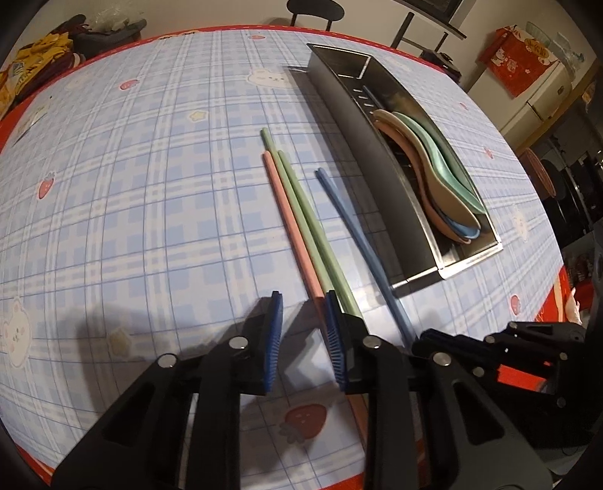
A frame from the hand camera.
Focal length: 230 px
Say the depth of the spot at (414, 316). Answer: The camera is separated from the spot at (414, 316) by 145 millimetres.
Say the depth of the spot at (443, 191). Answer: The camera is separated from the spot at (443, 191) by 147 millimetres.
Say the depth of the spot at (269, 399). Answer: The camera is separated from the spot at (269, 399) by 108 millimetres.
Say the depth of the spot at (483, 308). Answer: The camera is separated from the spot at (483, 308) by 163 millimetres.
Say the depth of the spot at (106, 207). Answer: The camera is separated from the spot at (106, 207) by 124 millimetres.
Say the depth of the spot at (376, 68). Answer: The camera is separated from the spot at (376, 68) by 224 millimetres.
